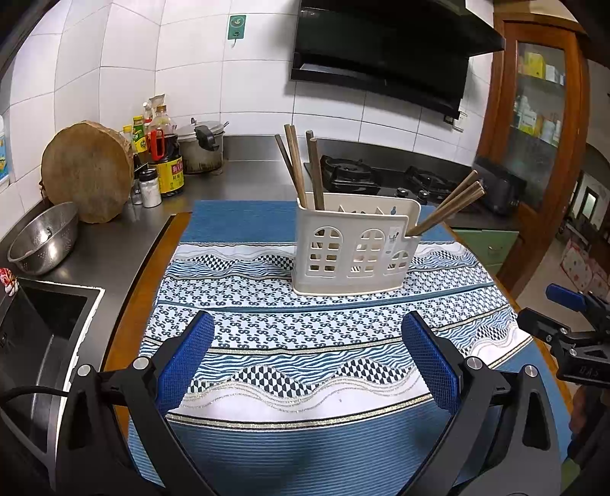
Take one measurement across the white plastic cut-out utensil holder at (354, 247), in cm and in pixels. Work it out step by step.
Actual size ≈ 15.5 cm
Edges: (354, 294), (359, 194)
Size in the image = sqrt((359 - 354)^2 + (294 - 194)^2) = 100 px
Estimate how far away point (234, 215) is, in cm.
52.0
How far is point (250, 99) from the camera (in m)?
0.85
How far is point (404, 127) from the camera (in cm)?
101.9
